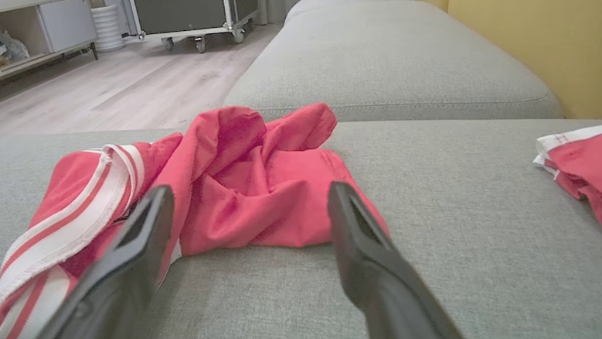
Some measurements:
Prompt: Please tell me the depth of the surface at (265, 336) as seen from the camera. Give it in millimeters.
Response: 203

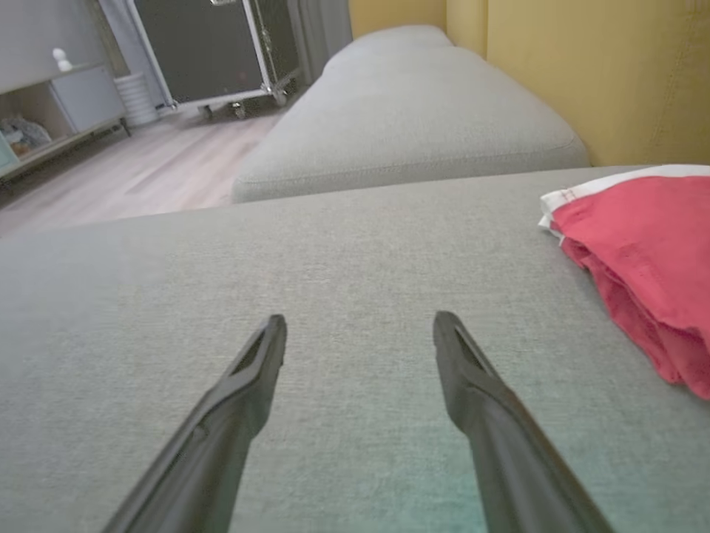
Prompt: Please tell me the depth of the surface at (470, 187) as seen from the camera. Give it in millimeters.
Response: 346

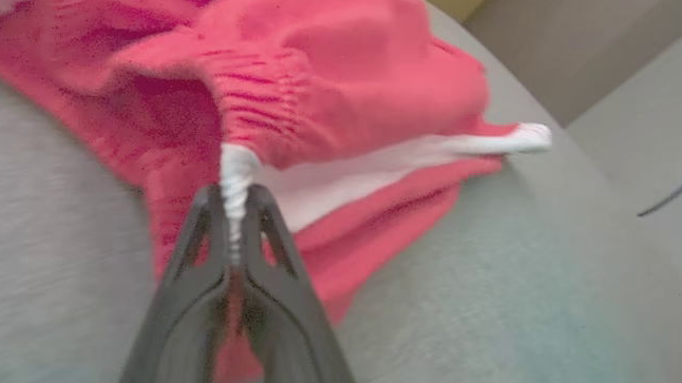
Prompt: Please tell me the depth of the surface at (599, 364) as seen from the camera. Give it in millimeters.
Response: 310

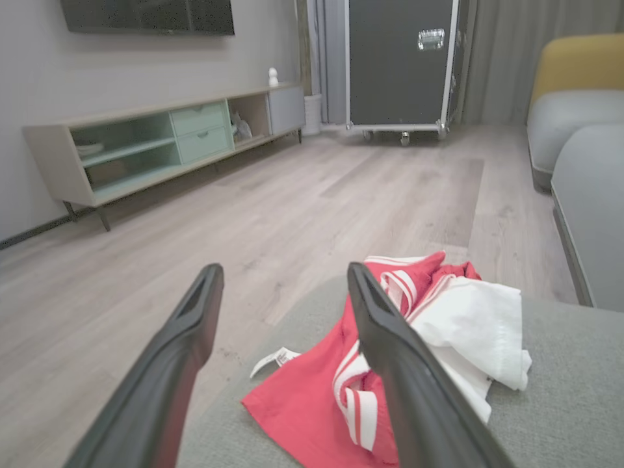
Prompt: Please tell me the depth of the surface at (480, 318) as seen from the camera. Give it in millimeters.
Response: 248

